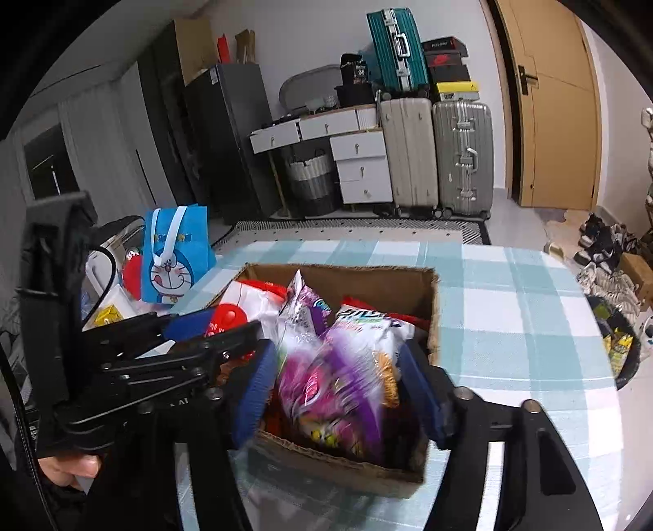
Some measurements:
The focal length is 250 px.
Prompt: how far away is the spot at column 321, row 482 from the camera in this shot
Response: 0.172m

Prompt: How far is the spot at column 451, row 179 from me, looking through this camera?
Response: 1.408m

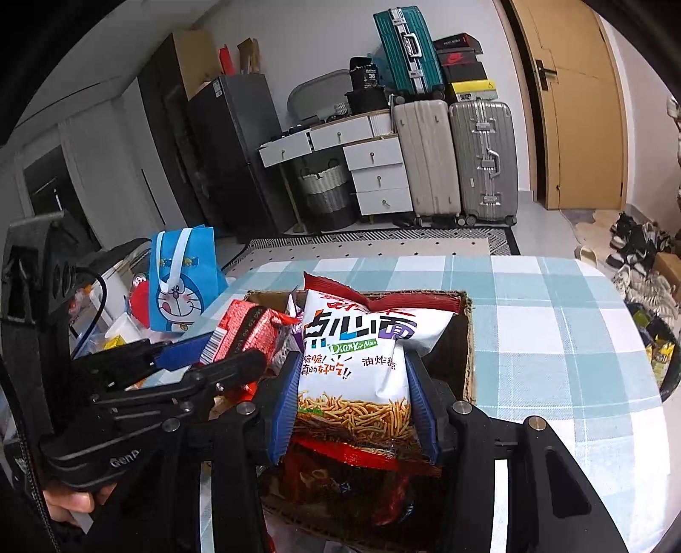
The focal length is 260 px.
Prompt: how far away is the spot at column 205, row 161 from the camera in this shot
Response: 1.910m

Prompt: How far is the spot at column 251, row 406 from me, looking through this camera?
Response: 0.079m

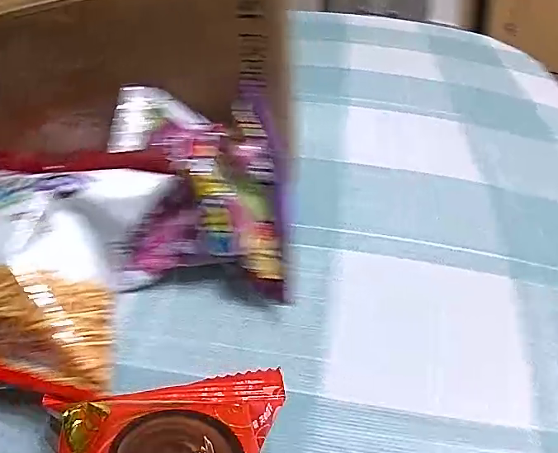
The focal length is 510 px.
Prompt: how far away is the spot at column 466, row 238 from the camera in this shot
Response: 0.241m

Prompt: How far is the spot at column 358, row 129 from me, looking through this camera?
Response: 0.327m

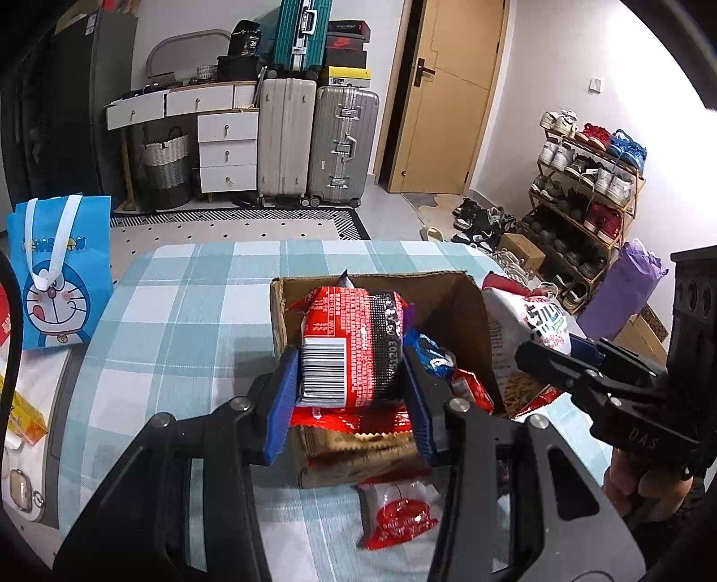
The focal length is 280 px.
Prompt: how far away is the spot at column 256, row 257 from the camera in this shot
Response: 0.549m

Prompt: How far is the spot at column 525, row 163 from me, looking through this camera?
Response: 2.084m

